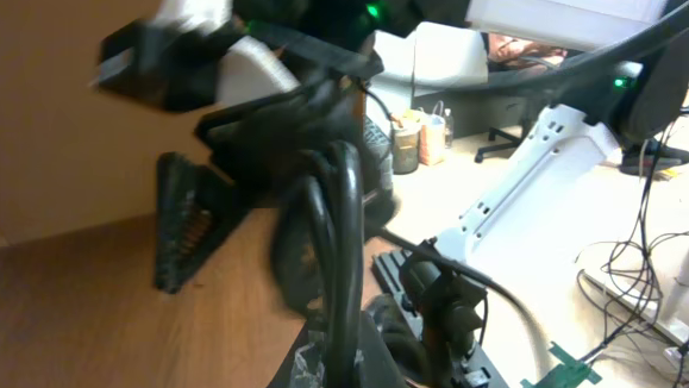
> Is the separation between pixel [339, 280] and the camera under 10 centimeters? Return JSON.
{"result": true}
